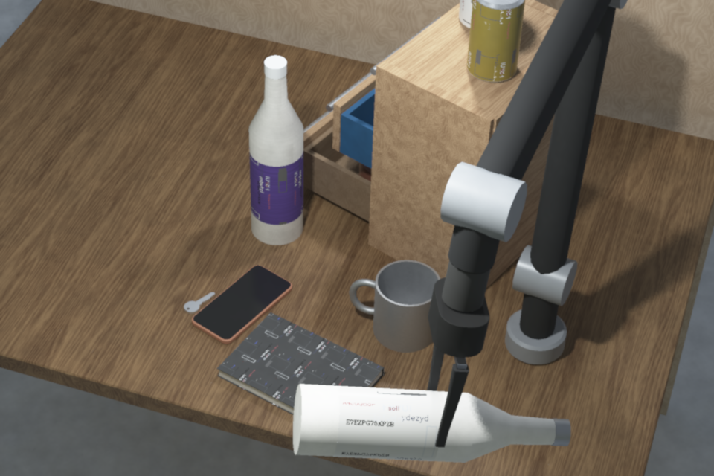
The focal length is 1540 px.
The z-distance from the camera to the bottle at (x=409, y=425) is 1.65 m.
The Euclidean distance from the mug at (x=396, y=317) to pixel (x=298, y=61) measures 0.67 m.
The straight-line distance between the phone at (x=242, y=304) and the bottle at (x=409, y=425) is 0.55 m.
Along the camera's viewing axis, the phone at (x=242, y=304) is 2.14 m out.
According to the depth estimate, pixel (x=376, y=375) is 2.04 m from the camera.
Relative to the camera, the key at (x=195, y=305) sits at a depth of 2.15 m.
